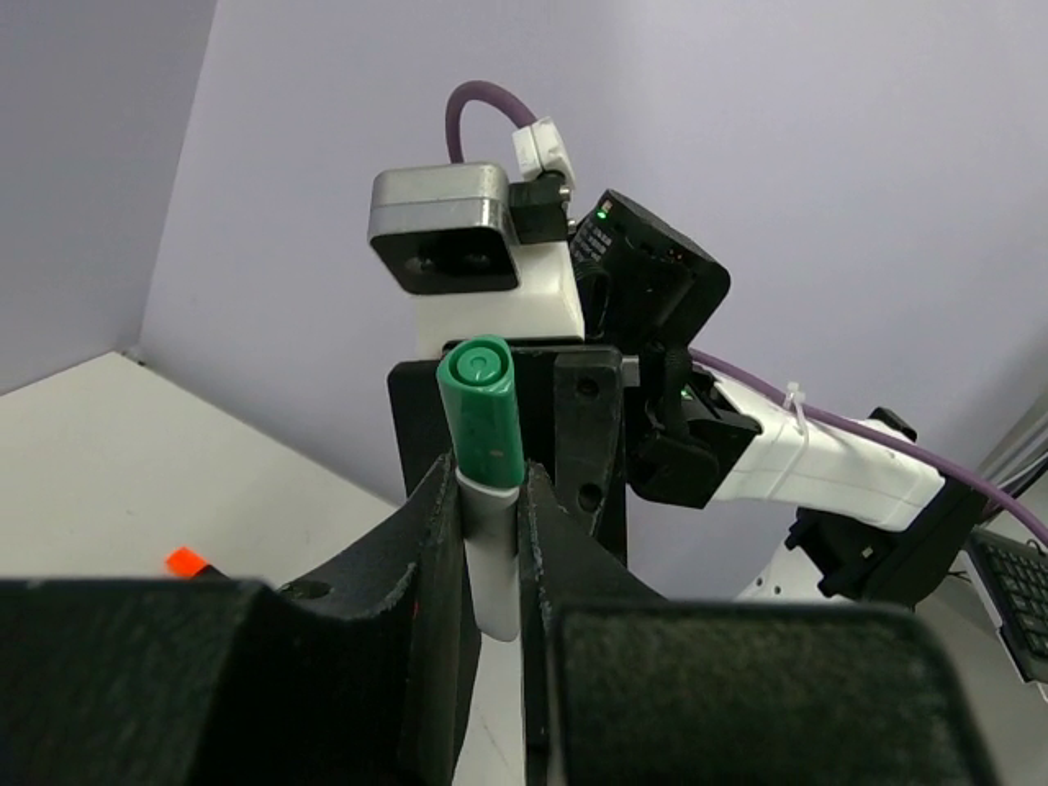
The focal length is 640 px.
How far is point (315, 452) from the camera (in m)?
0.888
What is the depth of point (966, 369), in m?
0.705
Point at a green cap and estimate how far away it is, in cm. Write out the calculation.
Pixel: (475, 372)
Edges: (447, 417), (517, 409)
Size in pixels = √((517 - 447)² + (417 - 409)²) = 70 px
Real size ≈ 1.2 cm
Depth = focal length · real size / size in pixels = 640 · 1.2 / 70 = 11.0 cm
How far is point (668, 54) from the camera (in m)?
0.640
